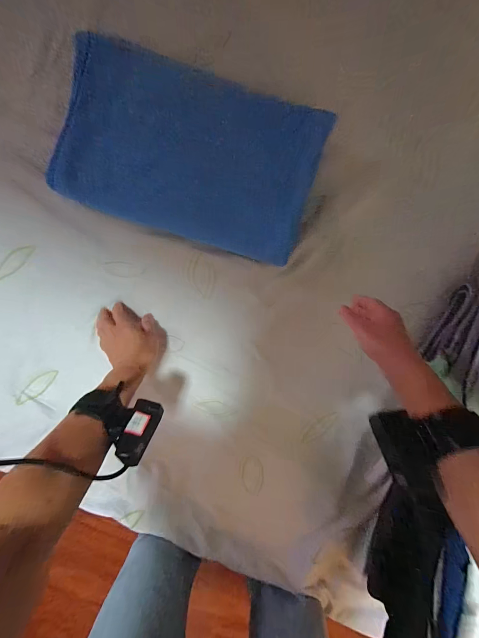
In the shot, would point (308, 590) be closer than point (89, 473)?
No

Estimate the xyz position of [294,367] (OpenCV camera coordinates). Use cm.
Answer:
(9.5, 8.3, 48.5)

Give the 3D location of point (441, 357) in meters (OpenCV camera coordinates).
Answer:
(0.313, 0.060, 0.438)

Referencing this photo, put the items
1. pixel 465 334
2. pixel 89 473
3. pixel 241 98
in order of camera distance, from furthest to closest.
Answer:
pixel 465 334 → pixel 241 98 → pixel 89 473

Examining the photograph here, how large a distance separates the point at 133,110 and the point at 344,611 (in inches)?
32.69

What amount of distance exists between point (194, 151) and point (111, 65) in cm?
15.0

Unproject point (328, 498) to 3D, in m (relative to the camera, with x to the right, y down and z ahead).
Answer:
(0.147, 0.300, 0.470)

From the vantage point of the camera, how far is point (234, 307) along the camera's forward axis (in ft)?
1.570

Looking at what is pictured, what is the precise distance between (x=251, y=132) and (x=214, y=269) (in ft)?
0.667

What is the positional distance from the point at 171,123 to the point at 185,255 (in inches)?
7.30

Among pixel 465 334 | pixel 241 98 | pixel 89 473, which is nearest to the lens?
pixel 89 473

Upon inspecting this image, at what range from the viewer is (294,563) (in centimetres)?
45.3

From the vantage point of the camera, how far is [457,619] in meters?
0.336

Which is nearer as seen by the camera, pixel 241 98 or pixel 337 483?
pixel 241 98

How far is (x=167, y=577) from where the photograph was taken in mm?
418

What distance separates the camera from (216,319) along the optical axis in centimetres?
48.1

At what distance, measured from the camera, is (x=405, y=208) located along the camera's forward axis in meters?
0.480

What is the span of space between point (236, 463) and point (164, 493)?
127 mm

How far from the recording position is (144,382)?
447mm

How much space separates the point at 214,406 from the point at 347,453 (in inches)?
9.41

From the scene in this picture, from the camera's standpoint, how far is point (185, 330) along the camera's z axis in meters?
0.473

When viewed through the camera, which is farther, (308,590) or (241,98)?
(308,590)

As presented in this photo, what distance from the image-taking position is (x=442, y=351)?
440 mm
